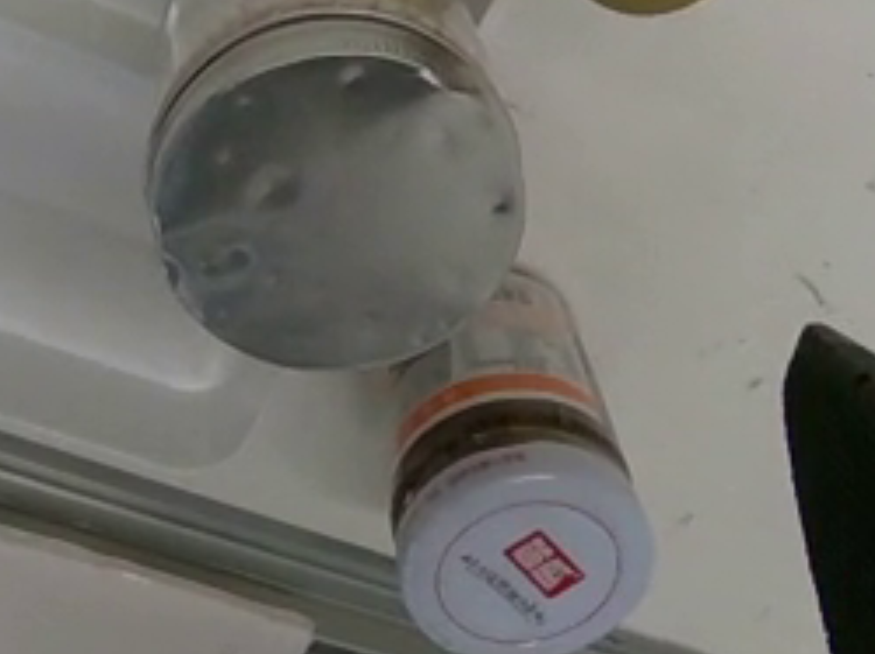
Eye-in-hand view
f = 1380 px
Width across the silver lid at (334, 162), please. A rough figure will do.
Just about 5cm.
